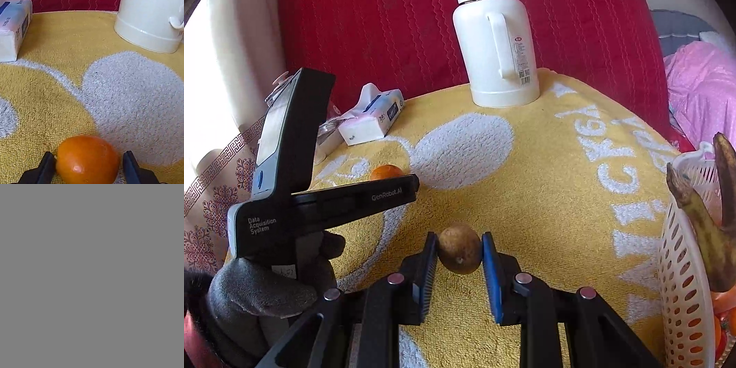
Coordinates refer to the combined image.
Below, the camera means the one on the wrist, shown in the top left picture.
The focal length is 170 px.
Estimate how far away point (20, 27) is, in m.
0.189
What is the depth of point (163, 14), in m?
0.196
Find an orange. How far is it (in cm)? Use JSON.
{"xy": [87, 163], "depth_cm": 9.6}
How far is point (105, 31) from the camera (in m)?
0.259
